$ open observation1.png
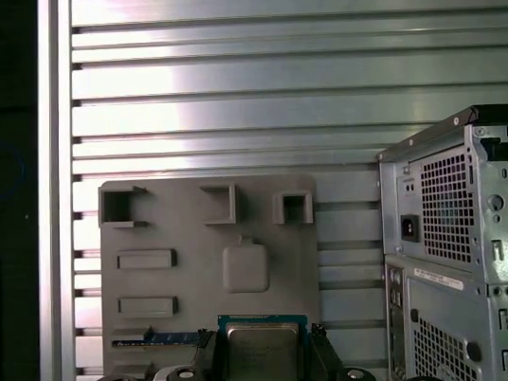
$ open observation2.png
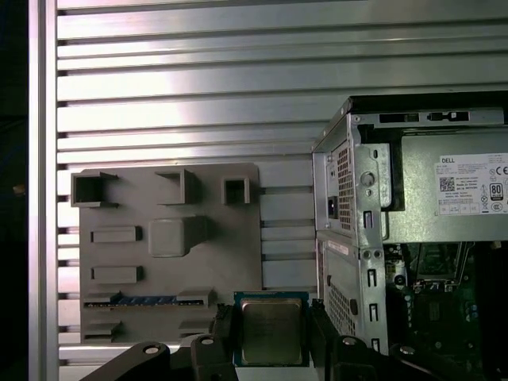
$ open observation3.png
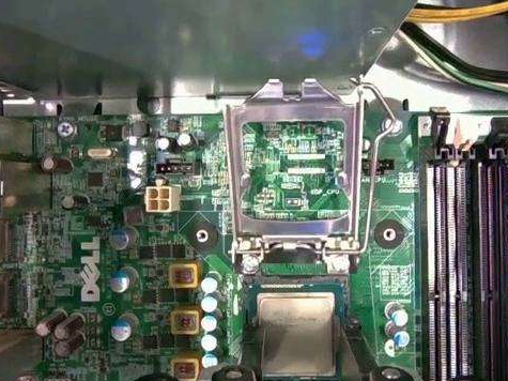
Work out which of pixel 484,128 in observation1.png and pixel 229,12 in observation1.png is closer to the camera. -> pixel 484,128 in observation1.png
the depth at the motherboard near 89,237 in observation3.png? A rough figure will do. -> approximately 18 centimetres
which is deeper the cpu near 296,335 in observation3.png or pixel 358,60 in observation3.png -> the cpu near 296,335 in observation3.png
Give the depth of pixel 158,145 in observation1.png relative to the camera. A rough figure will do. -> approximately 39 centimetres
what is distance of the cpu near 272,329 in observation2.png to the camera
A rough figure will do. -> approximately 15 centimetres
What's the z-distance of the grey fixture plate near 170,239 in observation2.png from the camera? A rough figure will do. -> approximately 23 centimetres
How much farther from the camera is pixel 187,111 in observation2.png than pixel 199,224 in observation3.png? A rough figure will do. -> 21 centimetres
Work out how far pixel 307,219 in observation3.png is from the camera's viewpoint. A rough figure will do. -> approximately 17 centimetres
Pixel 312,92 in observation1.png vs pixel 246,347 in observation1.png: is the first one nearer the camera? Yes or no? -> no
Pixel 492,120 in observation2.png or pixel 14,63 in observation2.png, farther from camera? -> pixel 14,63 in observation2.png
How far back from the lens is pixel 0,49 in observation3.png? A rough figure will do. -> approximately 12 centimetres
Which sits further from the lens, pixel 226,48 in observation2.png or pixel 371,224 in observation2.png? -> pixel 226,48 in observation2.png
